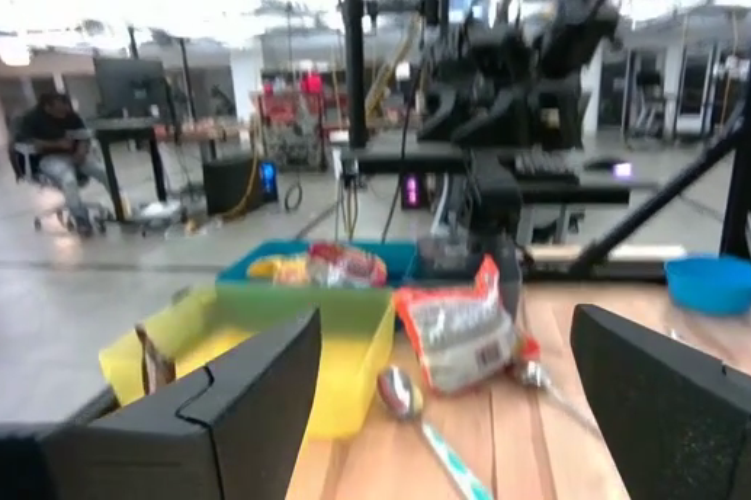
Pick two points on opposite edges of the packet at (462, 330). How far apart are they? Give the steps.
Physical span ≈ 9.5 cm
Endpoints: (446, 288), (482, 379)
Span in pixels = sqrt((482 - 446)^2 + (379 - 288)^2) = 98 px
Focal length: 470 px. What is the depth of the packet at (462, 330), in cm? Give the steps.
Depth = focal length * physical span / span in pixels = 470 * 9.5 / 98 = 45.6 cm
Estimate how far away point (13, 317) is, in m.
2.72
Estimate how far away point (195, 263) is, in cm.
347.3
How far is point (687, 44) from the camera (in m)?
4.63
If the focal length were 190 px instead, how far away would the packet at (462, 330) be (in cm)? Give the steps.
Depth = focal length * physical span / span in pixels = 190 * 9.5 / 98 = 18.4 cm
